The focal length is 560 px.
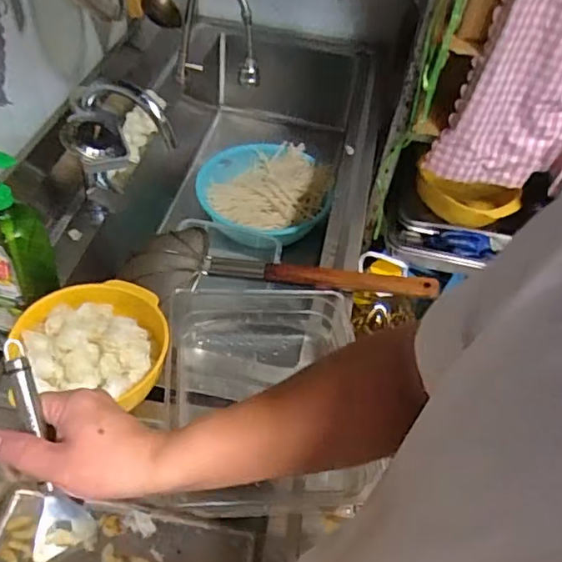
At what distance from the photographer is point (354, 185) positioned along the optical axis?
4.725 feet

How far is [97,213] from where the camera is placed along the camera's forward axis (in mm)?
1077

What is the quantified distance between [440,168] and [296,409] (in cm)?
102.3

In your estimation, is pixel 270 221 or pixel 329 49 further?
pixel 329 49

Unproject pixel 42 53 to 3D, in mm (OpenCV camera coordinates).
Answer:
(-413, -394, 953)

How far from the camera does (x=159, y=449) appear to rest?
45.1 cm

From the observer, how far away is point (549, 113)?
127.1 cm

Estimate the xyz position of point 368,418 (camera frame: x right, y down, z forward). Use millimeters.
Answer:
(71, 114, 470)

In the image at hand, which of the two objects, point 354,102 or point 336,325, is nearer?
point 336,325

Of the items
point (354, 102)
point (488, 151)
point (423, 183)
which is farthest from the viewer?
point (354, 102)

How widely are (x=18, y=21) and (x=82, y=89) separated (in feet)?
0.490

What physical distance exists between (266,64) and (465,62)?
0.690 metres

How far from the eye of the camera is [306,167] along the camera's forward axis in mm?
1488

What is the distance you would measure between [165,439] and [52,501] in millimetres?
105

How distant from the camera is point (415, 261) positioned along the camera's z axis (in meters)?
1.462

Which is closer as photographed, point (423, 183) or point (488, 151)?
point (488, 151)

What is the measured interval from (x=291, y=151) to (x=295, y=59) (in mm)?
339

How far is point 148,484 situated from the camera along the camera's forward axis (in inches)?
17.52

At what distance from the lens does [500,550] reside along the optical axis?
245mm

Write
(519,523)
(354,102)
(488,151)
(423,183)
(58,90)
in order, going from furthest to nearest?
(354,102)
(423,183)
(488,151)
(58,90)
(519,523)

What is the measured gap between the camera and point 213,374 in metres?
0.826

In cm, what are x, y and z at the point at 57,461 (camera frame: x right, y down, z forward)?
(-17.1, 13.9, 42.9)

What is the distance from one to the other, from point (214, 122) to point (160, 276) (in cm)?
85.2
